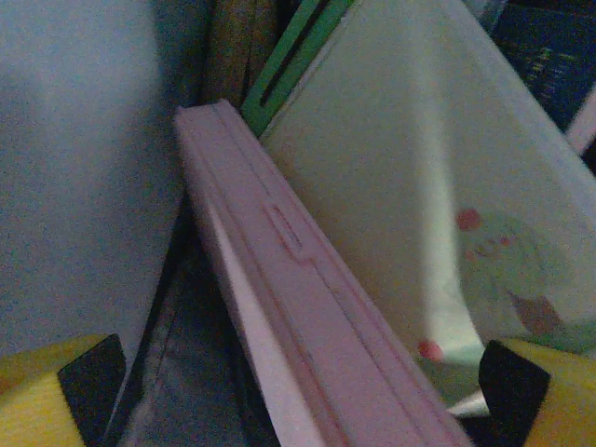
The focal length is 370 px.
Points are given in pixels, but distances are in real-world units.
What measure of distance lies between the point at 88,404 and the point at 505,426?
0.313 feet

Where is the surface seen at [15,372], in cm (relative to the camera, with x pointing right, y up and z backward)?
(-5.5, -2.9, -7.1)

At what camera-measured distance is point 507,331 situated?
3.52 inches

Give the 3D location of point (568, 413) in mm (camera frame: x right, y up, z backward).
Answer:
(49, -34, -65)

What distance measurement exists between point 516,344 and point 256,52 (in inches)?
5.71

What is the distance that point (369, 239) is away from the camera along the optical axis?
110mm

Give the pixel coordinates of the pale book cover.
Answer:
(438,168)

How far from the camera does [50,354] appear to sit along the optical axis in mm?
79

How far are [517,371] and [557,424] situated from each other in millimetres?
13

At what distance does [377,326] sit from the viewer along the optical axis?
0.08m

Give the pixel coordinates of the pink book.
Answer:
(307, 307)

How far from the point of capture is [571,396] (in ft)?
0.21

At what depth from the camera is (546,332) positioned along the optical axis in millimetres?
83

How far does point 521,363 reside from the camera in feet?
0.26

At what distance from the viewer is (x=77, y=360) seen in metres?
0.08

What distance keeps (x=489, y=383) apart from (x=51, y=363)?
3.94 inches
